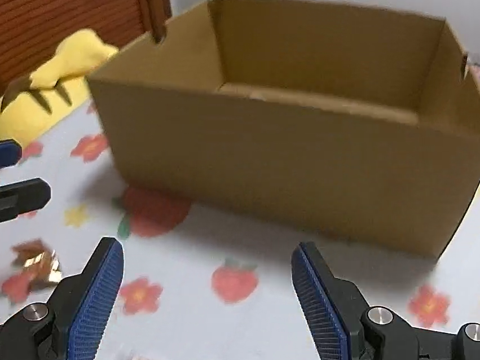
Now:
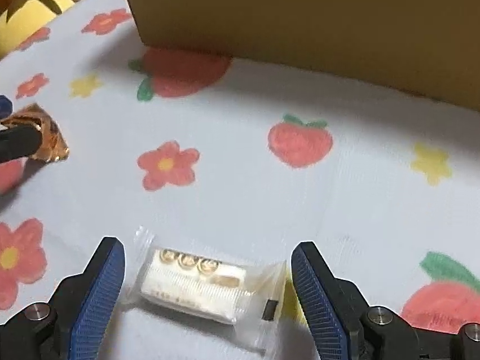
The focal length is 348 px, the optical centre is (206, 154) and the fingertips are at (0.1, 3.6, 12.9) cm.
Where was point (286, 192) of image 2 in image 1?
[220, 321]
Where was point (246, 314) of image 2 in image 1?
out of view
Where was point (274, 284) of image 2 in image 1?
out of view
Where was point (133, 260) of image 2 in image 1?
out of view
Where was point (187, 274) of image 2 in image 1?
out of view
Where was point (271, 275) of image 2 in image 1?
out of view
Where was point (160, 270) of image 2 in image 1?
out of view
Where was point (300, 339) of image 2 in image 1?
out of view
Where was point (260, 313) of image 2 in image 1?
out of view
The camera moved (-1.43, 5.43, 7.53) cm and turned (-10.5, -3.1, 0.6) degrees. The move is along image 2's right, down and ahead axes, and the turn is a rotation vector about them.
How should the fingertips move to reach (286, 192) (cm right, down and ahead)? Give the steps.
Match in image 1: (220, 321)
Lens distortion: too large to triangulate
Depth ≈ 16.0 cm
Right of the camera = (x - centre x) * depth / focal length = (286 - 206) * 16.0 / 348 = 3.7 cm
Down from the camera = (y - centre y) * depth / focal length = (192 - 154) * 16.0 / 348 = 1.7 cm
From the fingertips = (right, down, depth) - fingertips = (3.7, 1.7, 16.0) - (0.1, 3.6, 12.9) = (3.6, -1.9, 3.1) cm
Between the fingers? no
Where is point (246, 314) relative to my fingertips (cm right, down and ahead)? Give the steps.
Match in image 1: out of view, so can't triangulate
Depth ≈ 11.6 cm
Right of the camera ≈ 1.4 cm
Down from the camera ≈ 5.8 cm
From the fingertips = (right, down, depth) - fingertips = (1.4, 5.8, 11.6) - (0.1, 3.6, 12.9) = (1.3, 2.2, -1.3) cm
Between the fingers? maybe
